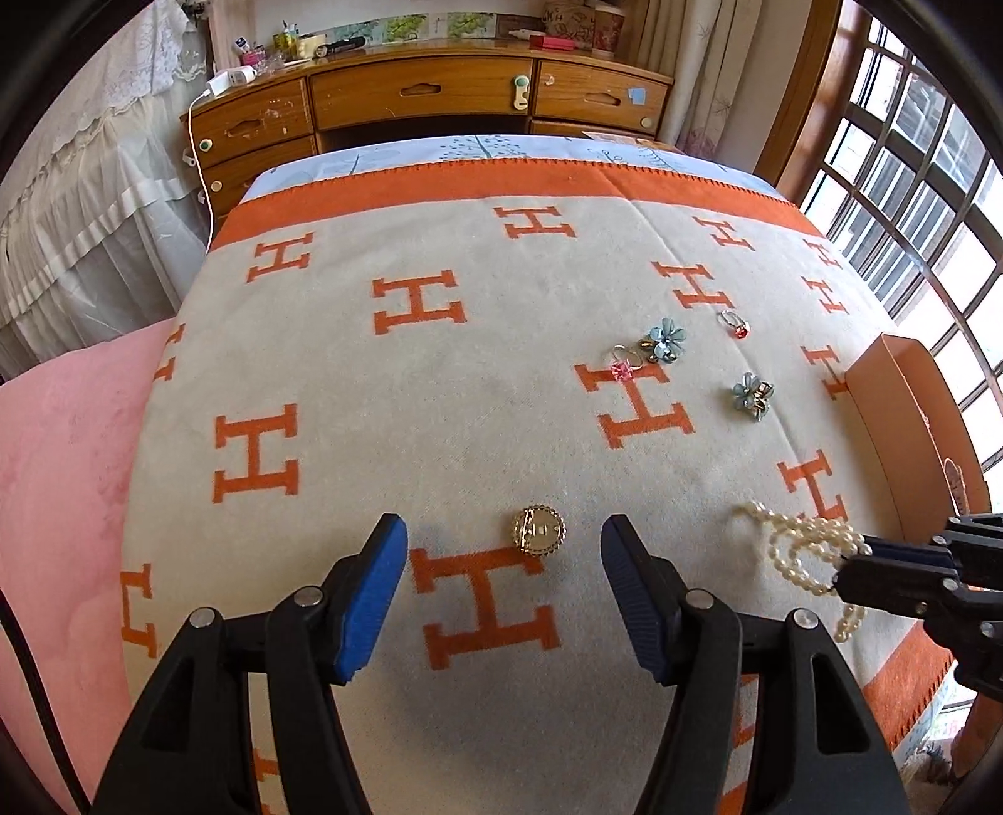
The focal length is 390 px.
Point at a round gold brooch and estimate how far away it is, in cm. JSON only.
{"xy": [540, 531], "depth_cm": 13.5}
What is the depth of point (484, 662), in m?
0.114
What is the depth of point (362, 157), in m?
0.295
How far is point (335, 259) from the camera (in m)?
0.207
